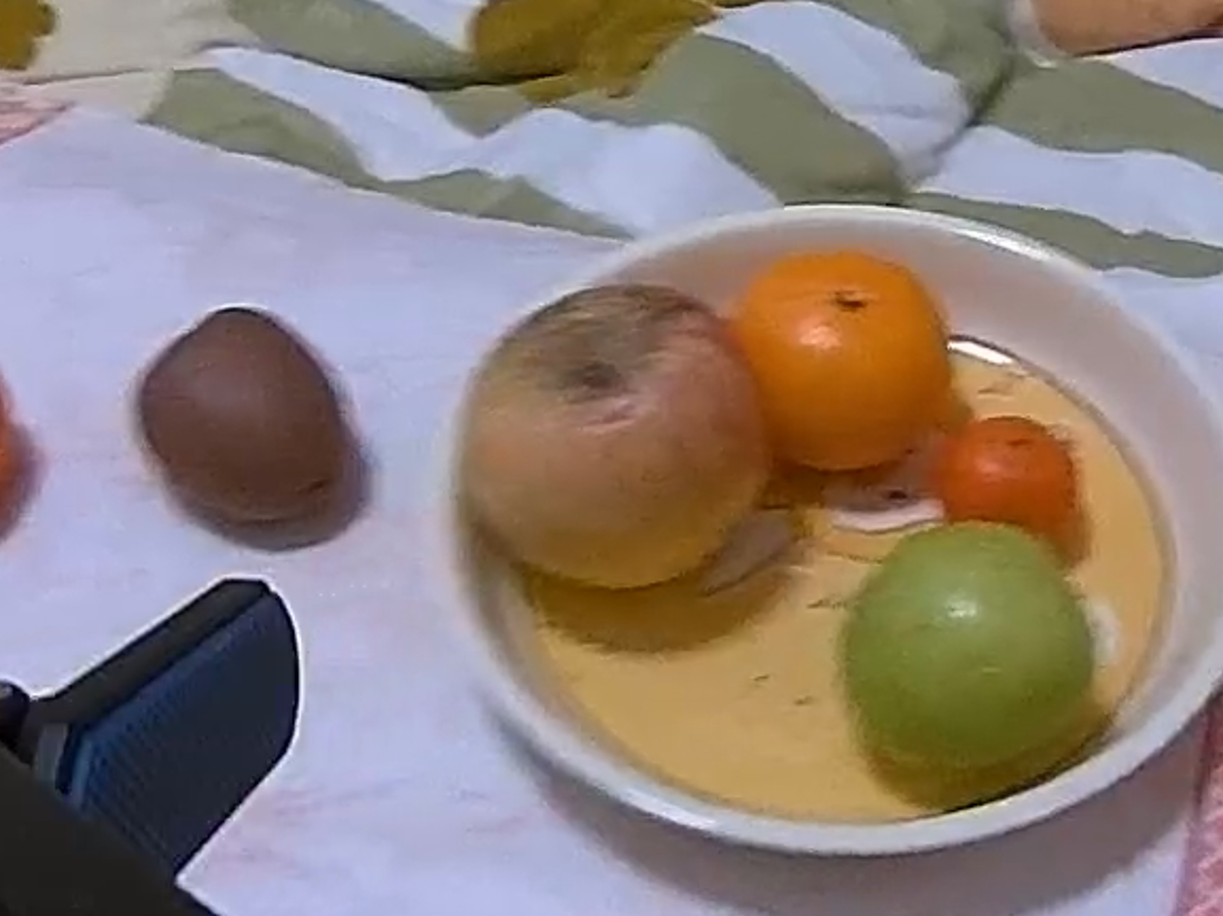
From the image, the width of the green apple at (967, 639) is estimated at 5 cm.
